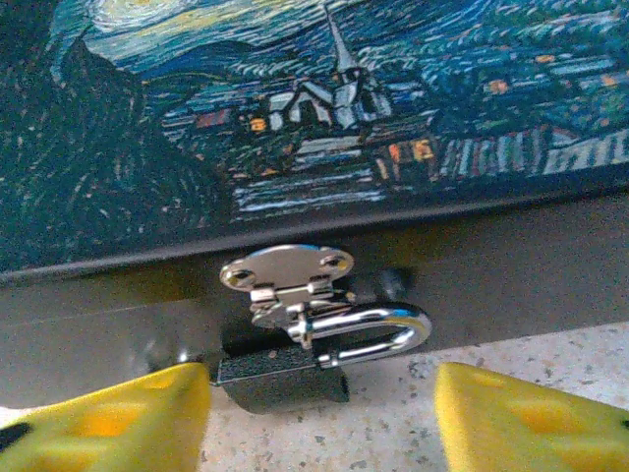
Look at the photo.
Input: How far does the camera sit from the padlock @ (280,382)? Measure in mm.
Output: 103 mm.
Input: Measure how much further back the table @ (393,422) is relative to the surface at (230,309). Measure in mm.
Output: 34 mm.
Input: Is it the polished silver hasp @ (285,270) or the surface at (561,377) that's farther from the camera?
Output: The surface at (561,377).
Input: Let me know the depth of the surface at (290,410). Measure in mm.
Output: 127 mm.
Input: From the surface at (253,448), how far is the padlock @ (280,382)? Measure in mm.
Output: 36 mm.
